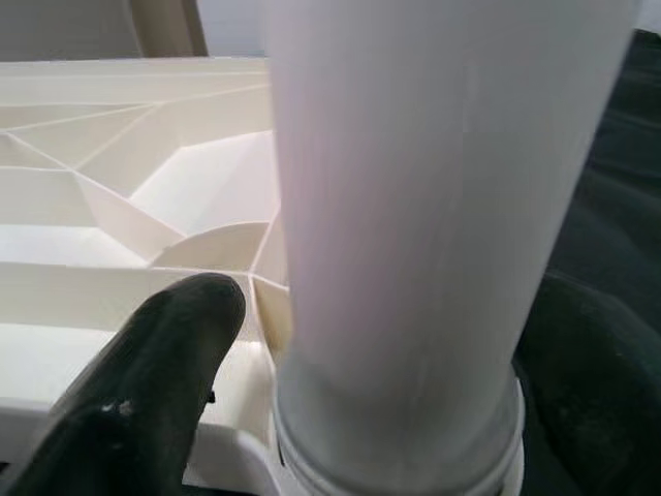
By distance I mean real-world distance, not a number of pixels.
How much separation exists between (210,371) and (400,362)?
33 mm

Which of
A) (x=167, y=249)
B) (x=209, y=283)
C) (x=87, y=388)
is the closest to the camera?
(x=87, y=388)

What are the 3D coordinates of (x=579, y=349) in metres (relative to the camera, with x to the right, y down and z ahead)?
(0.040, 0.017, 0.067)

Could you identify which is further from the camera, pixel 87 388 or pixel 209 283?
pixel 209 283

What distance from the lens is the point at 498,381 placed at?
0.228 feet

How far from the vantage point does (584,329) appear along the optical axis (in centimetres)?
6.8

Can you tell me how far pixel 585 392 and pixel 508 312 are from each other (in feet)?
0.059

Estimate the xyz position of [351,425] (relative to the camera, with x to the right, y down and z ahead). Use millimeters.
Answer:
(4, 29, 67)

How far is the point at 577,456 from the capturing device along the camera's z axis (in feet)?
0.209

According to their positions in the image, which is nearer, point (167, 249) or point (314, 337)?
point (314, 337)

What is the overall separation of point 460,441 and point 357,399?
19 millimetres

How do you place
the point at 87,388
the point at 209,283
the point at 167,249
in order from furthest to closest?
the point at 167,249 → the point at 209,283 → the point at 87,388

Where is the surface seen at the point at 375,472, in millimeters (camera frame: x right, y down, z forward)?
(7, 37, 66)

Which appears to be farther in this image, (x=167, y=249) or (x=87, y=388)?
(x=167, y=249)

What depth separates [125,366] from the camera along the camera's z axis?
6.0 cm

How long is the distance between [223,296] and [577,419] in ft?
0.211

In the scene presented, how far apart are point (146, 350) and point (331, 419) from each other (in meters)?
0.032

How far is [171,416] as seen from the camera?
0.060 m

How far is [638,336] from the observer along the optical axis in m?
0.065

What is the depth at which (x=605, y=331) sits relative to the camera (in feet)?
0.216

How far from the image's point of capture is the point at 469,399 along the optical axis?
6.6 centimetres

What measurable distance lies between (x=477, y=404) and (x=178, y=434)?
0.047 metres

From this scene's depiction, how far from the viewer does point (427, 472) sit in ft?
0.216
